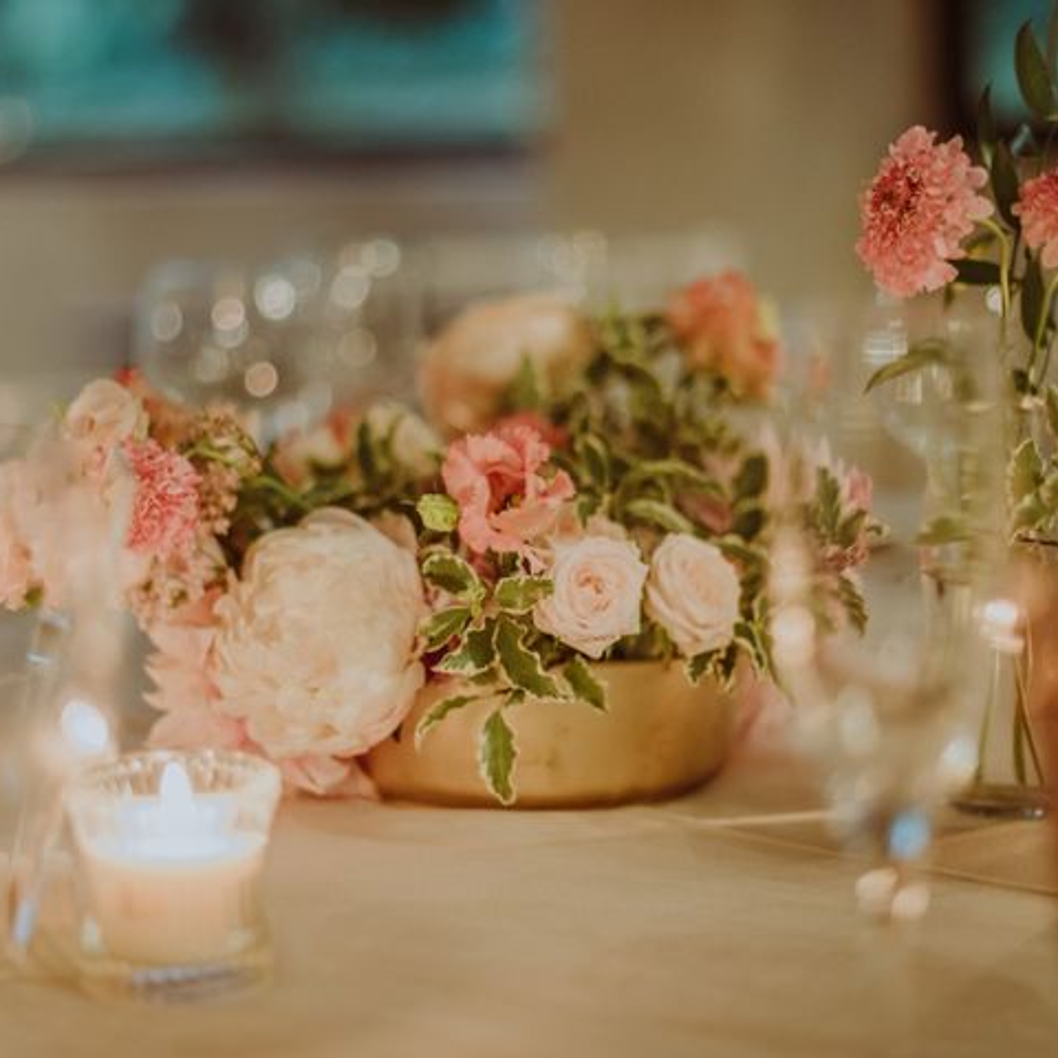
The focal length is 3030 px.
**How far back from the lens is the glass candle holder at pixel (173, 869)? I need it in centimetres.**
~89.1 cm.

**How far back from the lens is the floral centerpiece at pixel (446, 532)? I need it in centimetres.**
~103.8 cm.

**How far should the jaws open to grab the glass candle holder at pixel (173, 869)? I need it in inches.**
~2.1 in.

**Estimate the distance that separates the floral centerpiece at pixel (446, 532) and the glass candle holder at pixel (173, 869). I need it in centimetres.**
~19.4 cm.

